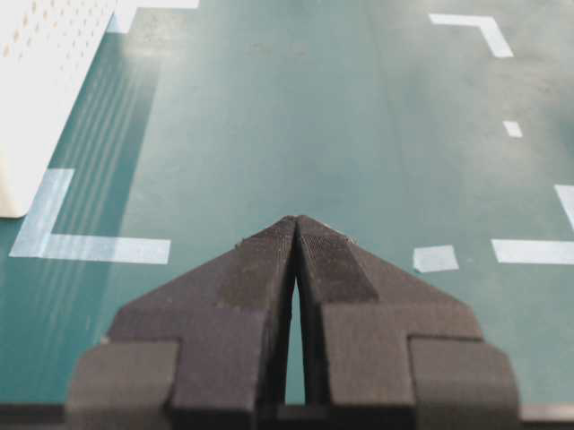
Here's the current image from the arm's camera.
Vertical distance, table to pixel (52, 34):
7 cm
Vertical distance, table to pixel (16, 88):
8 cm
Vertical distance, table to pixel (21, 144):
5 cm
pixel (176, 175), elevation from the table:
0 cm
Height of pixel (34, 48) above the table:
8 cm
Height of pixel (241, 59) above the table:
0 cm
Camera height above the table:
26 cm
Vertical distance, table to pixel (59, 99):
3 cm
